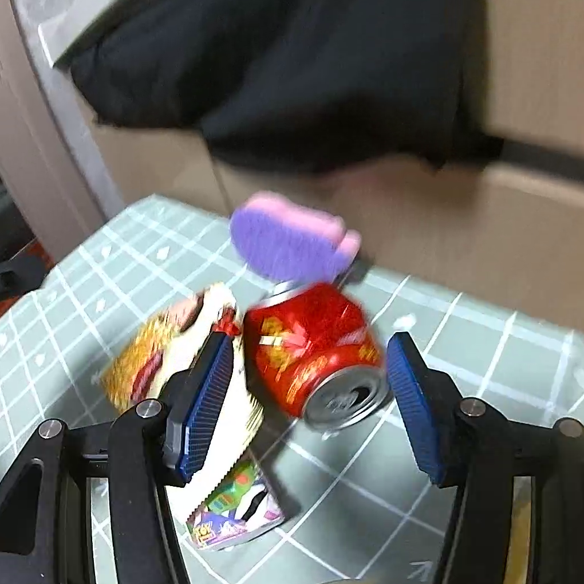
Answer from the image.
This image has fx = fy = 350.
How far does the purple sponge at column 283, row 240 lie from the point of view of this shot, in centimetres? 27.9
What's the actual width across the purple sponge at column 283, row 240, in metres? 0.067
